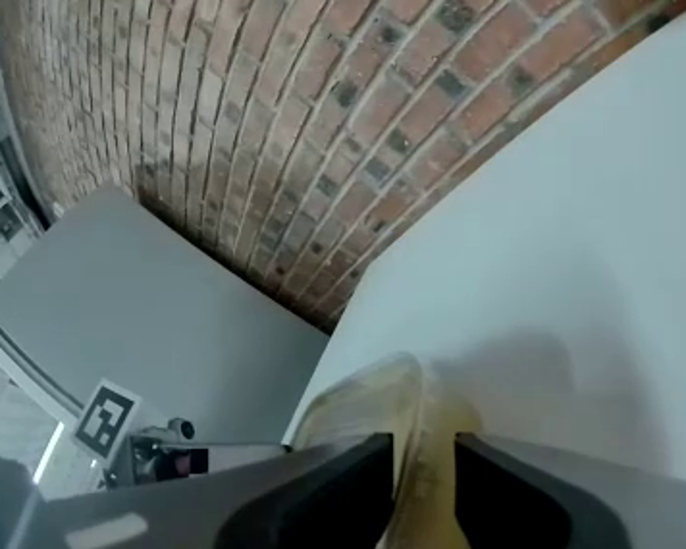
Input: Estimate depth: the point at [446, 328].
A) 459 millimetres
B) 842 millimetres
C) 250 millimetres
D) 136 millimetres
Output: C
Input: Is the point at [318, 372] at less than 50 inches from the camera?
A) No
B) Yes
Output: B
